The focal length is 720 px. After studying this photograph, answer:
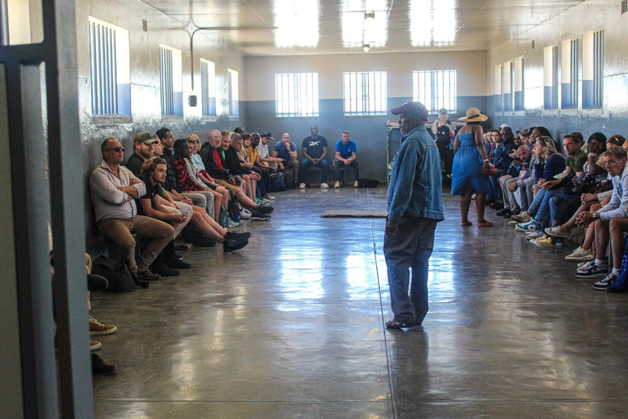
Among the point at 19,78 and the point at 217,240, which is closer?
the point at 19,78

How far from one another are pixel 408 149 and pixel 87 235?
3.61 meters

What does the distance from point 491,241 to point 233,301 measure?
3863 millimetres

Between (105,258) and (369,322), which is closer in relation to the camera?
(369,322)

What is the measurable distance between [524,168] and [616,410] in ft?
23.4

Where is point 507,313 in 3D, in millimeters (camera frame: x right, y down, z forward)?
(1403, 751, 5254)

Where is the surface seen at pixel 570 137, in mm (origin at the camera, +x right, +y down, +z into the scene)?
(2951, -833, 8336)

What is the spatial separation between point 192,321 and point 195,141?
4944mm

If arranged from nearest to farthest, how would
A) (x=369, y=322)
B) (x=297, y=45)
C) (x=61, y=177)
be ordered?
1. (x=61, y=177)
2. (x=369, y=322)
3. (x=297, y=45)

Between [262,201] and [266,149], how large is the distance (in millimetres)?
3062

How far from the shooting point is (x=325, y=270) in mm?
6906

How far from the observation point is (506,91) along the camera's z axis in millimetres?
15156

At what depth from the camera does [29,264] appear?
5.84ft

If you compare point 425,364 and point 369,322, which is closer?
point 425,364

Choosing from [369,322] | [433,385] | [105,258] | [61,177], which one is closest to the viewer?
[61,177]

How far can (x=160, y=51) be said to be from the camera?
33.0 ft

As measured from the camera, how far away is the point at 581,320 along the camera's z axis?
5.03 m

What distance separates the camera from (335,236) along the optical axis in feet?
29.4

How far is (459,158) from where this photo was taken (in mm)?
9391

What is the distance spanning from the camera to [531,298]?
18.7 feet

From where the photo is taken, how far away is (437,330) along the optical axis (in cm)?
483

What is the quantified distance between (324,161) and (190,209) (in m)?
9.15

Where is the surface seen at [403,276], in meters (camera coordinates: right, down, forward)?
(0.59, 0.44, 4.76)
